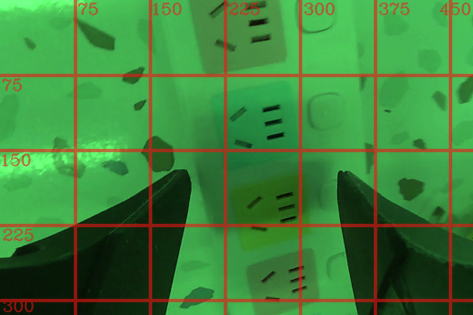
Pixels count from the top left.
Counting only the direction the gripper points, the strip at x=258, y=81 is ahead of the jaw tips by 2.8 cm.
